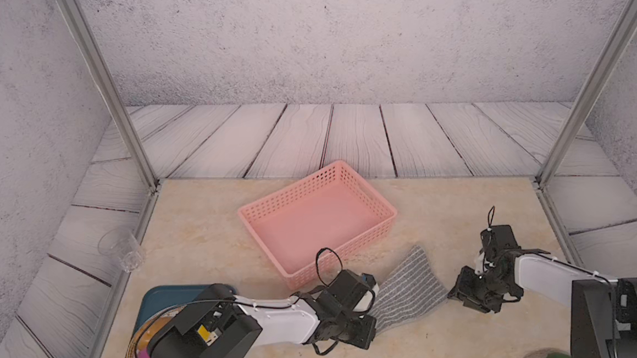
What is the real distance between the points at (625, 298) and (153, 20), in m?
1.015
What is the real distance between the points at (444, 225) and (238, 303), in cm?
74.1
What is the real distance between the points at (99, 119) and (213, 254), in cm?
43.0
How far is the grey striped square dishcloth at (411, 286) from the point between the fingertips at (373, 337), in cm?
14.1
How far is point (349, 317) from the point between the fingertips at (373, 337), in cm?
14.4
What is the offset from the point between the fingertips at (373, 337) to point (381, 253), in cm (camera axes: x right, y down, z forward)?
3.9, -16.9, 15.7
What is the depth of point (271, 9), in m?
0.905
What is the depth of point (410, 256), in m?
0.982
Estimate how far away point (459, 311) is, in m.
0.953
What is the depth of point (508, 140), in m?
1.172
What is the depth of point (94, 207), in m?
0.984
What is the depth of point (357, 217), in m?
1.142
